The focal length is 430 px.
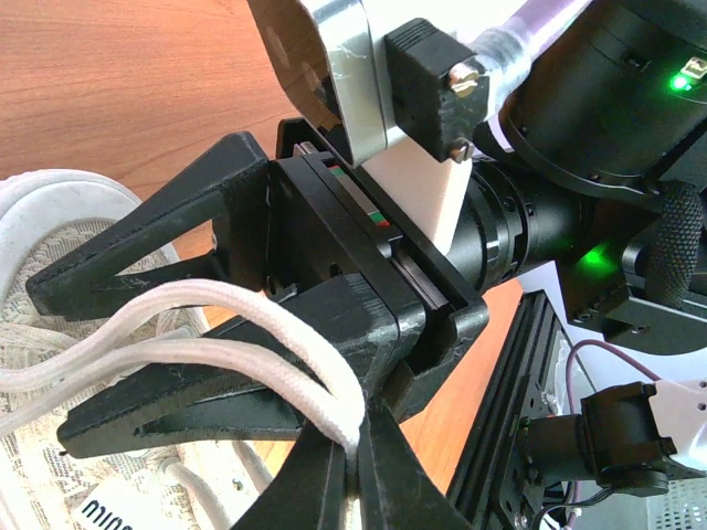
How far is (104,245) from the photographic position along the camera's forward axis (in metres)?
0.12

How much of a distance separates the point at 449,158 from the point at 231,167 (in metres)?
0.07

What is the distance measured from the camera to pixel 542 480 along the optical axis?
0.43 m

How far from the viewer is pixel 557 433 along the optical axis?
16.84 inches

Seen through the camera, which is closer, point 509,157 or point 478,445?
point 509,157

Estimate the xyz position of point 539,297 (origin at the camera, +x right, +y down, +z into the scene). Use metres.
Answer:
(0.304, 0.048, 0.688)

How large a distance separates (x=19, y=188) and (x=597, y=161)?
202mm

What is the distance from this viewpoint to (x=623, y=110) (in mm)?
126

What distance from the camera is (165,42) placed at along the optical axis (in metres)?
0.30

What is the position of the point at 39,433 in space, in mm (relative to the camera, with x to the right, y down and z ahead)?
(-98, 53, 135)

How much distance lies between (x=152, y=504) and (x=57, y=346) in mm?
62

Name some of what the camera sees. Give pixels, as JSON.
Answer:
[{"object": "pale lace", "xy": [249, 304]}]

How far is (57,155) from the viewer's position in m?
0.22

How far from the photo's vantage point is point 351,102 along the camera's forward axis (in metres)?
0.09

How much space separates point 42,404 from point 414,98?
14.1cm

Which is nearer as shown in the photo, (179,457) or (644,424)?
(179,457)

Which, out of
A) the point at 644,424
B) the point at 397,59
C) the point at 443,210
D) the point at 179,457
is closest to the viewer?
the point at 397,59

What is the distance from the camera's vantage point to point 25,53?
22.5 centimetres
